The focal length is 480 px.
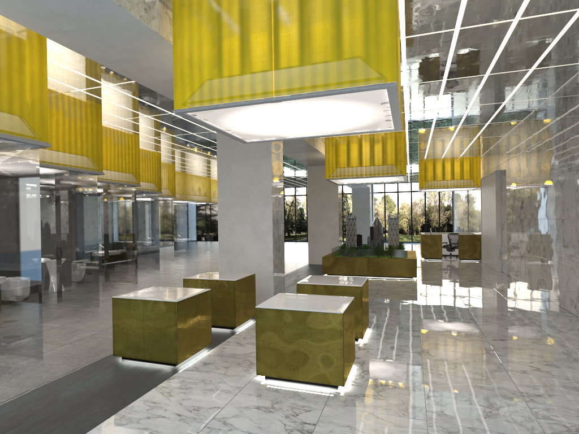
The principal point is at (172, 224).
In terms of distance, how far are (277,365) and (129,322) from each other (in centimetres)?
265

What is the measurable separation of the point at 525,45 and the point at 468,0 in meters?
3.15

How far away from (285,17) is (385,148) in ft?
47.7

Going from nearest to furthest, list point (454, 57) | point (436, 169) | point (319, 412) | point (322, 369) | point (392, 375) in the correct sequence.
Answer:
point (319, 412) < point (322, 369) < point (392, 375) < point (454, 57) < point (436, 169)

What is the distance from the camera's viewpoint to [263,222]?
44.4ft

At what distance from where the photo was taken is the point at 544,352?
28.9 feet

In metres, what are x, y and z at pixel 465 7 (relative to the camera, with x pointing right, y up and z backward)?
(4.82, 3.56, -7.93)

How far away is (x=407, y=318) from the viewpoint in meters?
11.9

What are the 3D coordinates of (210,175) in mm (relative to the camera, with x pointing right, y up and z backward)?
(2942, 3732, -36820)

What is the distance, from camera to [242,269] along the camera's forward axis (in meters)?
13.8

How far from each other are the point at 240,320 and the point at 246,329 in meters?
0.26

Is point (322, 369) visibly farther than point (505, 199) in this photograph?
No

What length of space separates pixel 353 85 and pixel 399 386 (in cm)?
440

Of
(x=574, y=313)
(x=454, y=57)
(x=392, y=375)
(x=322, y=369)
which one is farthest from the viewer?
(x=574, y=313)

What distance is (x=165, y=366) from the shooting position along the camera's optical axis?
8250mm

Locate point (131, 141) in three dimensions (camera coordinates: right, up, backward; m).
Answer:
(-1.56, 3.20, -18.62)

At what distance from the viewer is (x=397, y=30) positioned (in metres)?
6.64

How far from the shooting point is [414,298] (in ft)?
48.5

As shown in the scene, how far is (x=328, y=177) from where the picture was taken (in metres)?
20.3

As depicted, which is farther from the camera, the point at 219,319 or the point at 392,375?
the point at 219,319

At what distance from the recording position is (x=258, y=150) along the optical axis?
13.6 metres

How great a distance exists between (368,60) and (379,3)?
704 millimetres

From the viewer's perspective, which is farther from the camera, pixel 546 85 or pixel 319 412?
pixel 546 85
